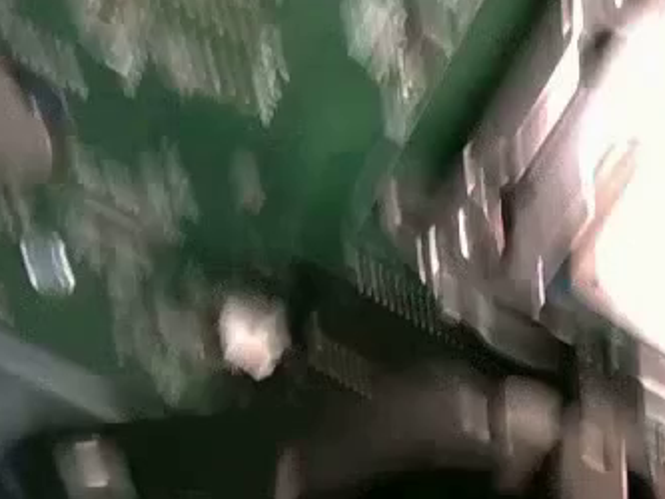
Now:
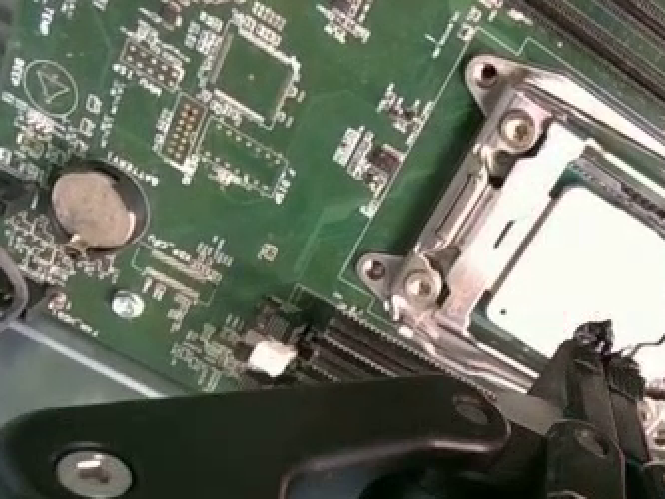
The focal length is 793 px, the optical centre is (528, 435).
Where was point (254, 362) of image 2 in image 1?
[233, 360]
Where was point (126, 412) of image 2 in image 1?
on the gripper
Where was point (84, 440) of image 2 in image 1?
on the gripper
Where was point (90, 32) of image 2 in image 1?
out of view
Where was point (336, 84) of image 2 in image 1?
out of view
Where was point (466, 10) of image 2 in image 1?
out of view
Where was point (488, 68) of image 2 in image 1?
out of view
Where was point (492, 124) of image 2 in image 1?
out of view
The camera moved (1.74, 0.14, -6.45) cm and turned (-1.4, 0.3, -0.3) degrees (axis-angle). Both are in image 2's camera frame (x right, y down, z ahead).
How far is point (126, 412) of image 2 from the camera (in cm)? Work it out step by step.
Same point in image 1: it moves with the camera, so can't triangulate
Depth by eye ≈ 8.2 cm
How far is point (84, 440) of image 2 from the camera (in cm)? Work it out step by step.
Same point in image 1: it moves with the camera, so can't triangulate
Depth by eye ≈ 7.6 cm
